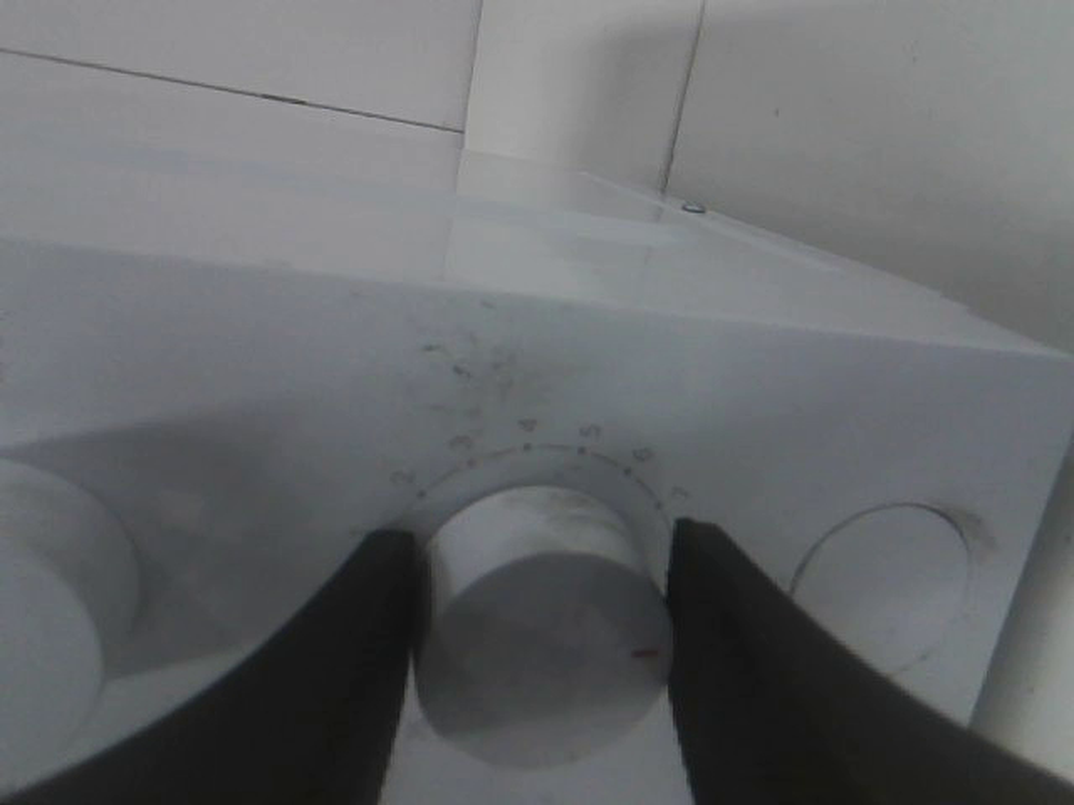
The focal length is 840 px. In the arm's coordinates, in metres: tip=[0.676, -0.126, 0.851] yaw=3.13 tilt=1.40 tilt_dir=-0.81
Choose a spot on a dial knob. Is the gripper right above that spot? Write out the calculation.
Dial knob: at (542, 646)
Where the gripper would land: (537, 587)
Offset right in the image ≈ 0.006 m
Offset up in the image ≈ -0.009 m
Image right, in the arm's axes = (cos(yaw), sin(yaw)) = (cos(3.13), sin(3.13)) = (-1.000, 0.012)
Image up, in the arm's axes = (-sin(yaw), cos(yaw)) = (-0.012, -1.000)
Move = offset right × image right + offset up × image up = 0.006 × (-1.000, 0.012) + (-0.009) × (-0.012, -1.000) = (-0.006, 0.009) m
Target = tip + move = (0.676, -0.126) + (-0.006, 0.009) = (0.670, -0.117) m
Length of the move = √((-0.006)² + 0.009²) = 0.011 m
Lined up (within 0.02 m)? 0.011 < 0.02, so yes
